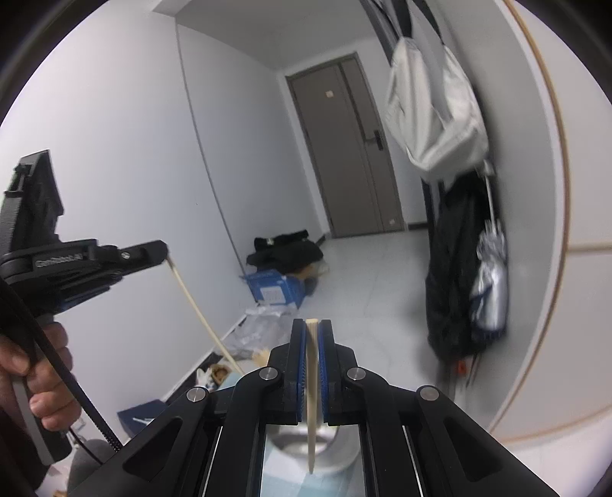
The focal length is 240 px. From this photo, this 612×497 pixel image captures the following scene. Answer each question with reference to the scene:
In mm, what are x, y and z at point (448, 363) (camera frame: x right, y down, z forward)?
(337, 246, 479)

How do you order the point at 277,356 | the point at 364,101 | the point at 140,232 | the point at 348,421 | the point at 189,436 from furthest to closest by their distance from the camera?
the point at 364,101
the point at 140,232
the point at 277,356
the point at 348,421
the point at 189,436

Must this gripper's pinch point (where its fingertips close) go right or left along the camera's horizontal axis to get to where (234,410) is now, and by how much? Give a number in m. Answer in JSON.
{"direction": "left", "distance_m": 0.025}

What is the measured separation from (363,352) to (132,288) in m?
1.11

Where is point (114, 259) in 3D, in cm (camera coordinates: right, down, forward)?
(-13.6, -0.3, 12.0)

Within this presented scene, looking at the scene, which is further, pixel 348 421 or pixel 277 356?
pixel 277 356

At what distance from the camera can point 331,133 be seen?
7.297 feet

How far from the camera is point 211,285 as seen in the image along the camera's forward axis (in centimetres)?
126.2

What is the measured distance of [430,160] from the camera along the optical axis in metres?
0.34

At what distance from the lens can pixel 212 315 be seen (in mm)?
1241

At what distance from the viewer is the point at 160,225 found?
3.259ft

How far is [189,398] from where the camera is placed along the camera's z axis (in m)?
0.06

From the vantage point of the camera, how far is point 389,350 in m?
0.99

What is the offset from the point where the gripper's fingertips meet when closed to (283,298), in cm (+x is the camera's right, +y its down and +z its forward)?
(-19.2, 19.0, 138.6)

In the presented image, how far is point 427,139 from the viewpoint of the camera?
13.64 inches

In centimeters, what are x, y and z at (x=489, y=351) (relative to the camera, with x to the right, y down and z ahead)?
(42.8, 21.3, 42.4)

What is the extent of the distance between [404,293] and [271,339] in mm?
828

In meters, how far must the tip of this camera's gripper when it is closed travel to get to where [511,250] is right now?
0.38

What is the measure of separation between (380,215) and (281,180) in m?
1.11

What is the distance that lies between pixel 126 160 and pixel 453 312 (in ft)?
4.56

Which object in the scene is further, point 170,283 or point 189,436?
point 170,283

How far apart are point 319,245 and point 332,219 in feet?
1.14

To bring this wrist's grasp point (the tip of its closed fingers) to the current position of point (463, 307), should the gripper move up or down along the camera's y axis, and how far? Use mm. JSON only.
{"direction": "down", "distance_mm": 53}

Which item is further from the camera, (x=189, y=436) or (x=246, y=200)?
(x=246, y=200)

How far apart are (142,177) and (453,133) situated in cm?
124.4

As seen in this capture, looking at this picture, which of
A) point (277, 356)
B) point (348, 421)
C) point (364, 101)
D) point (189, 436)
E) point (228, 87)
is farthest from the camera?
point (364, 101)

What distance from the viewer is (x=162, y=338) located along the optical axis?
0.94 meters
